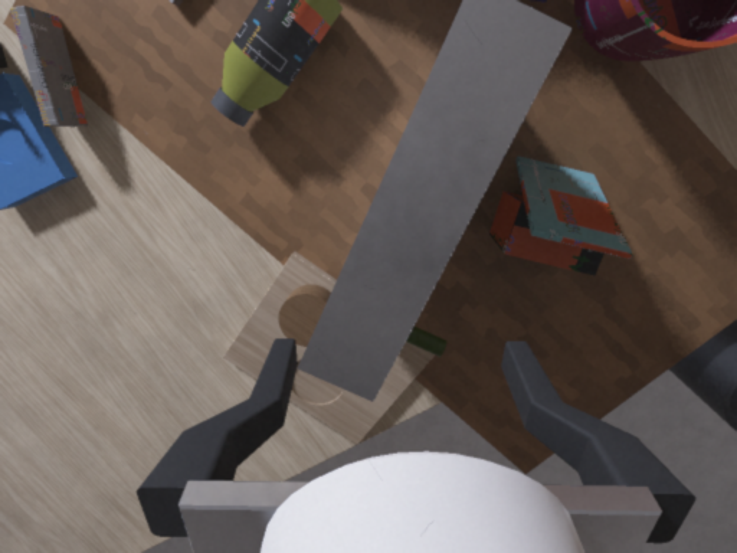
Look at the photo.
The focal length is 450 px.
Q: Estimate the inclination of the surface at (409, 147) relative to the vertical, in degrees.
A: 90
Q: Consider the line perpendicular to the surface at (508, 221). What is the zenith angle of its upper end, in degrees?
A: 89
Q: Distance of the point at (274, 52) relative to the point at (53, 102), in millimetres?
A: 186
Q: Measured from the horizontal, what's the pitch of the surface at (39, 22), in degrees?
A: 90
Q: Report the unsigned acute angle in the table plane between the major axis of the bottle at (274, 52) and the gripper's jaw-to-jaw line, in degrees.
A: 51
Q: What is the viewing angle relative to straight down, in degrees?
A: 18
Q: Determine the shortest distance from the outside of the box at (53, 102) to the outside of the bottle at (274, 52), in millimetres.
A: 125
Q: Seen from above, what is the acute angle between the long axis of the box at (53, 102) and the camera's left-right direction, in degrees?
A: 85
